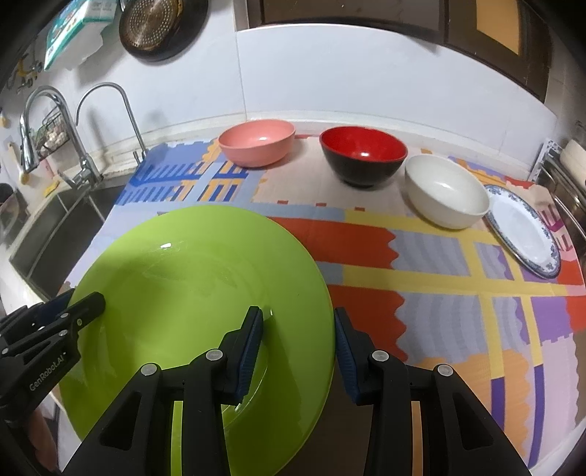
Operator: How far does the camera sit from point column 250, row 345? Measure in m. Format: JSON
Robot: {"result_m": 0.087}
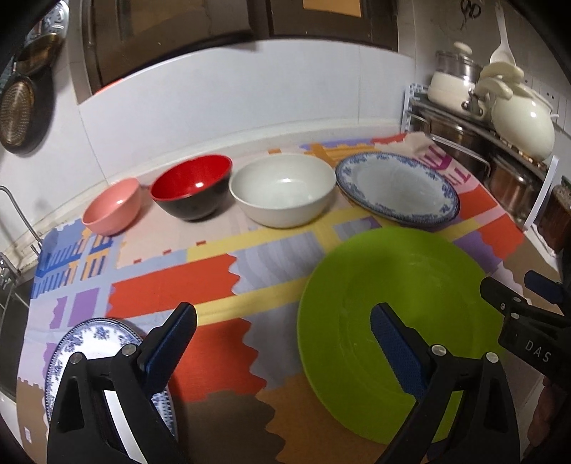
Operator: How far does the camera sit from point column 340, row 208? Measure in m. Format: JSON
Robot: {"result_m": 0.282}
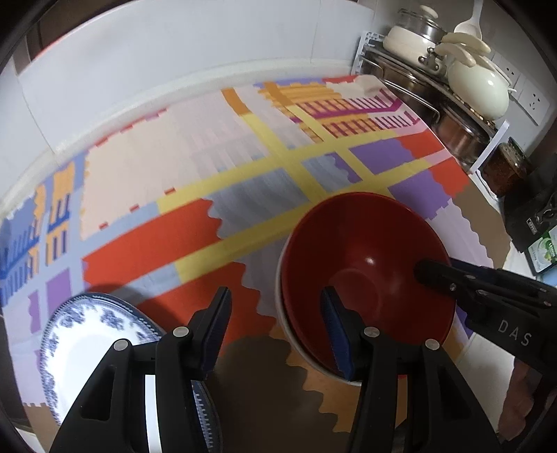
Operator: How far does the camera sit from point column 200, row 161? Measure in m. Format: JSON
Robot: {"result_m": 0.246}
